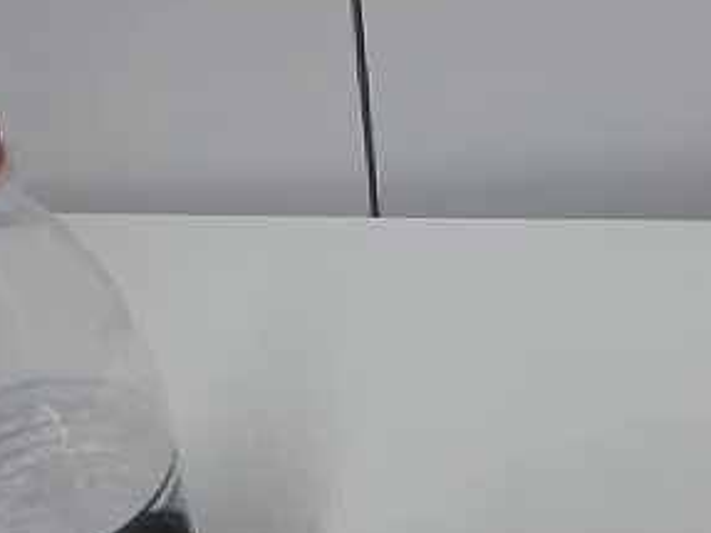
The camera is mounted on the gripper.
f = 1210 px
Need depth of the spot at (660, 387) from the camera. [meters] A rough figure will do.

0.48 m

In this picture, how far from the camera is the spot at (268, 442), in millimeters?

475 mm

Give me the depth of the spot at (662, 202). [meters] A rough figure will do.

0.62 m

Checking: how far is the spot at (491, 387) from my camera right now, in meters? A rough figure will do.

0.49 m

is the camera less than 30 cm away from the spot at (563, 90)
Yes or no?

No

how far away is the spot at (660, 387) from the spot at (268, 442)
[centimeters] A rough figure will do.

16 cm

